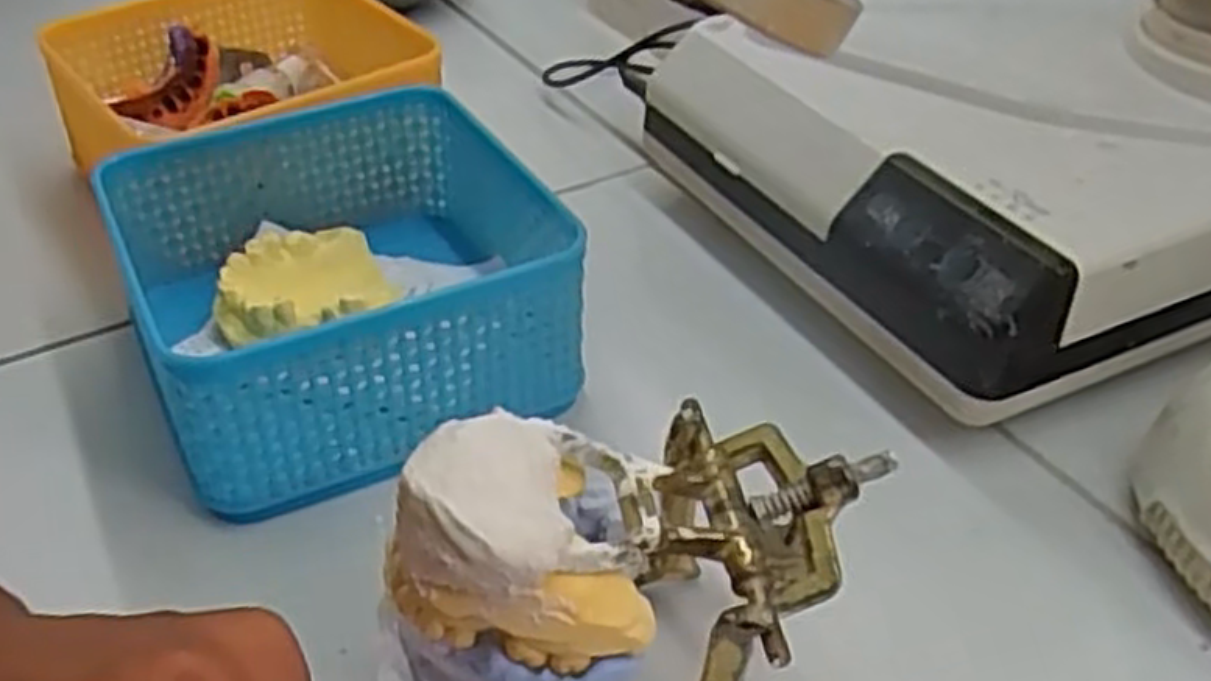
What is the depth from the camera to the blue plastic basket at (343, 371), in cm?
38.2
